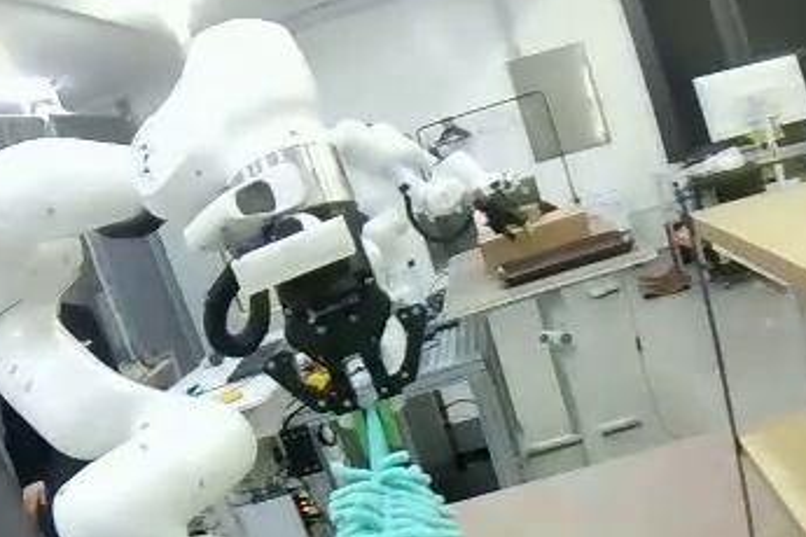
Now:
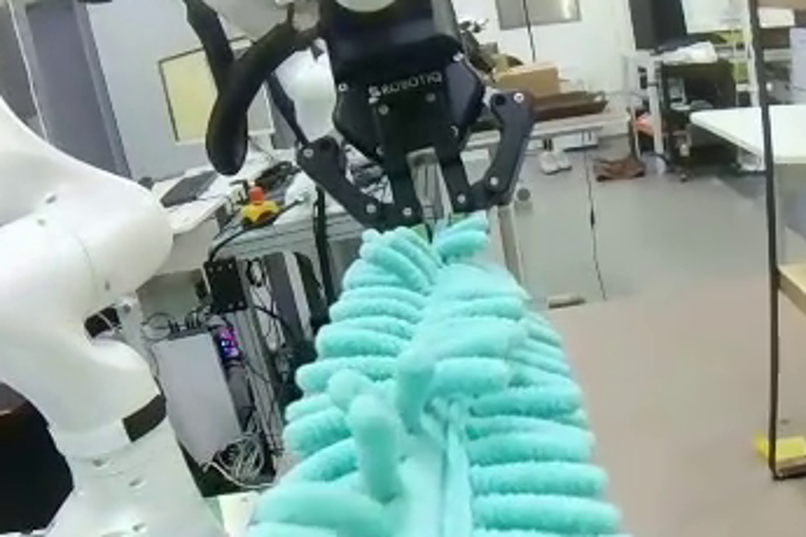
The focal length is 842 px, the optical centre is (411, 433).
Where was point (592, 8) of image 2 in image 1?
[621, 127]
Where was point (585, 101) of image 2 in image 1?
[611, 243]
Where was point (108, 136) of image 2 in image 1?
[172, 303]
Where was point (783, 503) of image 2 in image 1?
out of view
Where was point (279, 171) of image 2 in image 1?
hidden
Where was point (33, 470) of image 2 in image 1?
out of view
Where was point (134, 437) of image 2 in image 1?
out of view
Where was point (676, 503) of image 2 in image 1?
out of view
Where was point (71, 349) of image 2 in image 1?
out of view
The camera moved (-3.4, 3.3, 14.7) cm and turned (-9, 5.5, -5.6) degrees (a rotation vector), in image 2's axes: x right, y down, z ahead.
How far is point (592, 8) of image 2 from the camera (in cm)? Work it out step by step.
Same point in image 1: (621, 127)
Lens distortion: too large to triangulate
Estimated depth ≈ 574.6 cm
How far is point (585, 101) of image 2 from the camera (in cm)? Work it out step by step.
Same point in image 1: (611, 243)
Lens distortion: too large to triangulate
Estimated depth ≈ 203.4 cm
